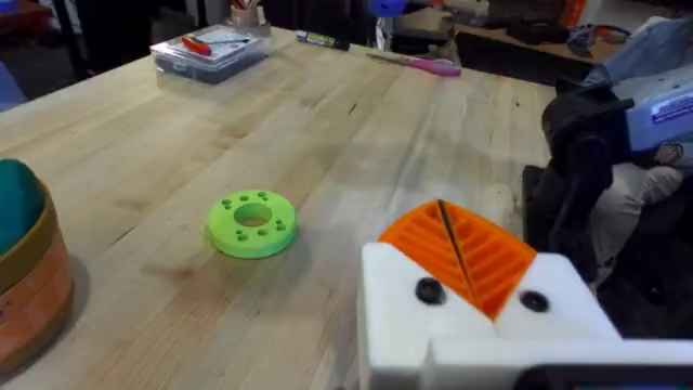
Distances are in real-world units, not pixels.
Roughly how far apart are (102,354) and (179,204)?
0.576 ft

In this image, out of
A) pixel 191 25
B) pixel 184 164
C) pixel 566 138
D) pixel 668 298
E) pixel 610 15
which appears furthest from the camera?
pixel 191 25

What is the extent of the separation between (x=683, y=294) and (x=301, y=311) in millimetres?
1533

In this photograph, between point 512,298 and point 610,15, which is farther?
point 610,15

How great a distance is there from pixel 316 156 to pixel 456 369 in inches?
18.17

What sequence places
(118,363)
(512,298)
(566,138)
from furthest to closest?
(566,138) > (118,363) > (512,298)

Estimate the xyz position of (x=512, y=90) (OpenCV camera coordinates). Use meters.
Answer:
(0.347, -0.222, 0.809)

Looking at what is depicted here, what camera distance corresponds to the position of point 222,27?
813mm

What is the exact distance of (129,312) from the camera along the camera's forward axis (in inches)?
12.45

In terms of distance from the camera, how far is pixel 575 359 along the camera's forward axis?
8.7 centimetres

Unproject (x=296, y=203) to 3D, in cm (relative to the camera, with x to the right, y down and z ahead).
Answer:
(-5.4, 0.5, 44.9)

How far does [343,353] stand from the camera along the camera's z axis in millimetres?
308

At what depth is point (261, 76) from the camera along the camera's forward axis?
0.730 metres

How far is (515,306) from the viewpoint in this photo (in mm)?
109

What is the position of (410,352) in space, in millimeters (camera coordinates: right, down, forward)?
(16, 37, 95)

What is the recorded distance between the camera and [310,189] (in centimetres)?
47.2

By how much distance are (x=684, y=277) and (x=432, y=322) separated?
173.4 cm

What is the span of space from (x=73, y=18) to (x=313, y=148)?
2.569m

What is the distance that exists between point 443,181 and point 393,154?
0.083 meters

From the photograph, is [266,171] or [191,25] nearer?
[266,171]

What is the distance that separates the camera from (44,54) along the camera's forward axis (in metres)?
2.705

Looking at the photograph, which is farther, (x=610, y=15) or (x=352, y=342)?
(x=610, y=15)

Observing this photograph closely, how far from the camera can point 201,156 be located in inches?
19.76
